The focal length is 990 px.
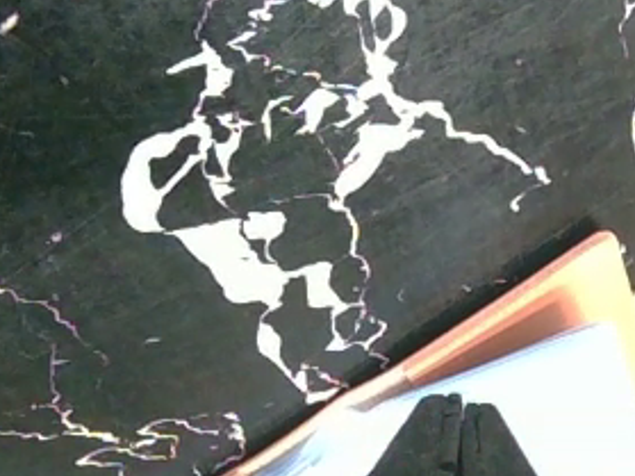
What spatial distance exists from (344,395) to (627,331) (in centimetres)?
8.1

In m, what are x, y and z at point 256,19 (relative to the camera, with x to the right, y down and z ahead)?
(-0.008, -0.032, 0.151)

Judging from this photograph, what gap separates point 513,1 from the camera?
16.9 centimetres

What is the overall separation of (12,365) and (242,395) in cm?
5.1

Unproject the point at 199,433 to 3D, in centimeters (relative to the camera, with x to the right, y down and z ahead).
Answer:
(-2.5, 4.2, 21.6)

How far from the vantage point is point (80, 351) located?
0.183 m

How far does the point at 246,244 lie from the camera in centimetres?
18.2

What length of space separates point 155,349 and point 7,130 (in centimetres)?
5.9

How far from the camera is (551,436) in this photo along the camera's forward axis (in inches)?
9.64

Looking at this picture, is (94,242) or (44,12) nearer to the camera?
(44,12)

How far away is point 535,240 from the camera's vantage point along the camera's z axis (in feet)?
0.722

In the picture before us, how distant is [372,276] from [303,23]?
6.5cm

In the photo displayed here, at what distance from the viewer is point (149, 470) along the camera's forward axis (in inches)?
8.56

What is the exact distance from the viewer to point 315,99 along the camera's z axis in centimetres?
16.6

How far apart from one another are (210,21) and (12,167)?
36mm

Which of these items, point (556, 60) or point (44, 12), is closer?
point (44, 12)

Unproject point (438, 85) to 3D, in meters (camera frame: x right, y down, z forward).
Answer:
(0.022, -0.027, 0.175)

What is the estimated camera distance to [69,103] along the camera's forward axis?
148 millimetres

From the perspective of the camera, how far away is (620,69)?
192 millimetres

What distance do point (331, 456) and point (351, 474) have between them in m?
0.010
